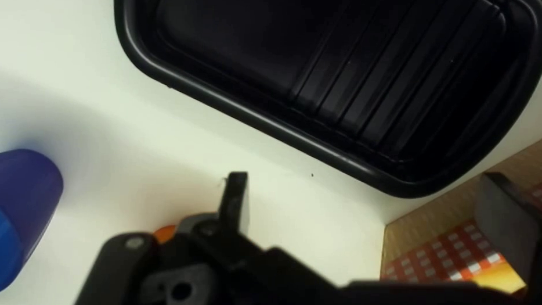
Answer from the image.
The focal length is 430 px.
> farther from camera: pixel (397, 298) than pixel (465, 253)?
No
> Checking: how far is pixel (120, 248) from my camera right now?
Roughly 4.2 inches
> Pixel (512, 64) or pixel (170, 158), which one's closer?
Pixel (512, 64)
> In this picture, how far from the camera is pixel (364, 235)?
Roughly 12.9 inches
> Along the viewing direction, how far away is pixel (202, 211)?
Roughly 12.7 inches
> Distance from pixel (202, 211) to pixel (170, 158)?
Roughly 1.9 inches
> Next, the distance between pixel (465, 253) and pixel (120, 248).
Roughly 7.6 inches
